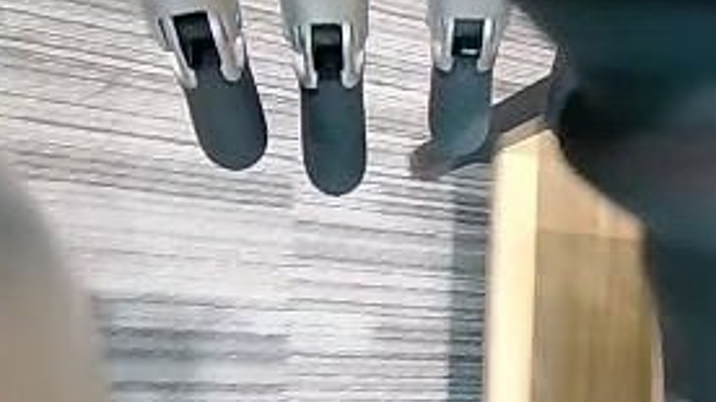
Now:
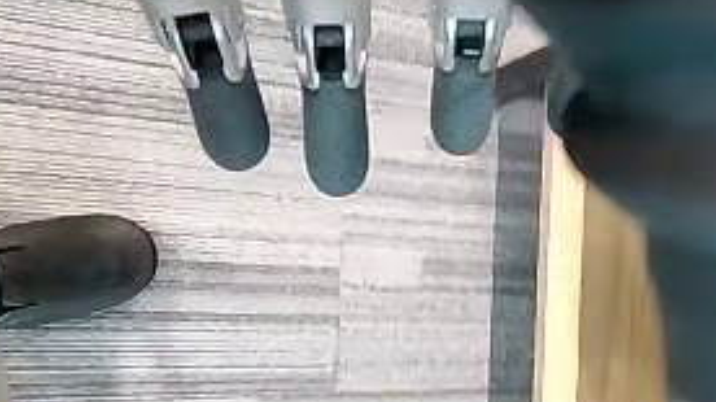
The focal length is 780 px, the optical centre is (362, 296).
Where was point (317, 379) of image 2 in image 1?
out of view
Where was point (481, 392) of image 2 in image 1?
out of view
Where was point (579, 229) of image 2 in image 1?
[526, 299]
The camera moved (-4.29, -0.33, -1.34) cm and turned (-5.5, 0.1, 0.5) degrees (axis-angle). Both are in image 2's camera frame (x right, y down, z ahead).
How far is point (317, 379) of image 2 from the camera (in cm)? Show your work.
Same point in image 1: out of view, so can't triangulate
Estimated depth ≈ 60.1 cm
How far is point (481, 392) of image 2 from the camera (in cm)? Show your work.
Same point in image 1: out of view, so can't triangulate
Estimated depth ≈ 66.2 cm
